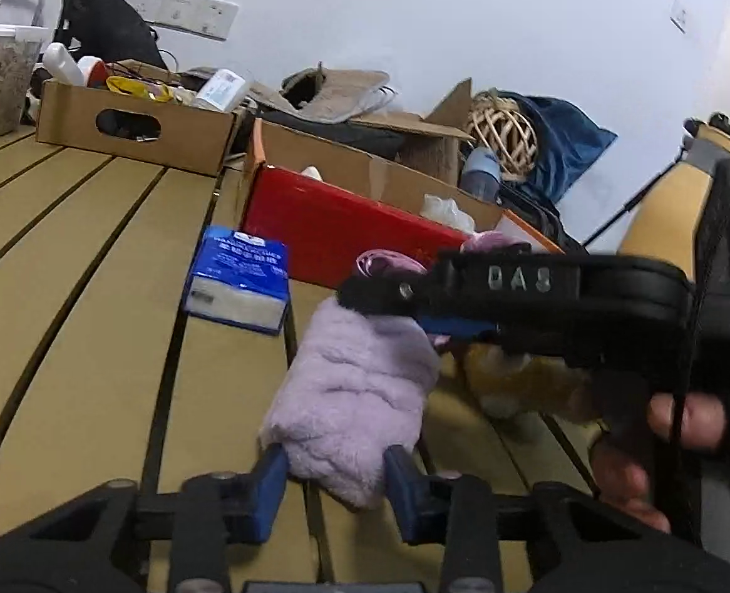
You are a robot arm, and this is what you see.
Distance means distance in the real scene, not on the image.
> Distance, the spot at pixel (424, 454) to the spot at pixel (597, 80)? Reply in plain English.
Roughly 1314 mm in a straight line.
> Could you estimate how far the spot at pixel (597, 80) is from the camera? Reply in plain English.
Looks like 1117 mm.
> Quick check: how far is the spot at pixel (192, 575) from the spot at pixel (580, 118)? Reply in plain English.
The distance is about 1177 mm.
> Give an estimate of the distance between the spot at pixel (478, 319) and the spot at pixel (55, 358). Reply in plain English.
My estimate is 169 mm.
> Out of the spot at pixel (192, 575) and the spot at pixel (55, 358), which is closer in? Reply in plain English.
Should be the spot at pixel (192, 575).
> Which is the more distant of the spot at pixel (580, 118) and the spot at pixel (424, 454)? Reply in plain English.
My answer is the spot at pixel (580, 118).
> The spot at pixel (478, 319) — depth? Reply in plain English.
The spot at pixel (478, 319) sits about 151 mm away.
